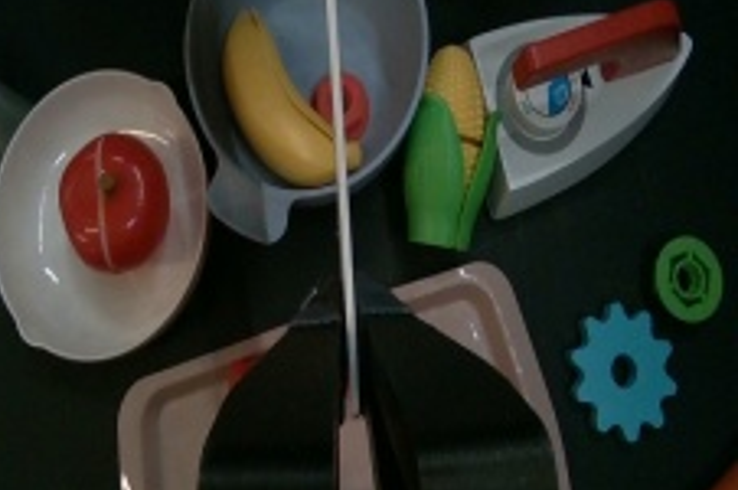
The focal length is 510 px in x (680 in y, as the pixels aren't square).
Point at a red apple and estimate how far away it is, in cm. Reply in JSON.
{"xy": [119, 197], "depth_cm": 26.0}
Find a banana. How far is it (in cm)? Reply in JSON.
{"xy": [272, 102], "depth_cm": 27.7}
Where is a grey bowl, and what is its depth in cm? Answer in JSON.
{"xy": [311, 21], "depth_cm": 31.2}
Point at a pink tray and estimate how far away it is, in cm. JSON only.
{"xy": [171, 413], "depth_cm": 28.6}
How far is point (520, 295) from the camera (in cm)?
28.7
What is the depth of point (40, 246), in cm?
29.2
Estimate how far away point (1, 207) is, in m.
0.282
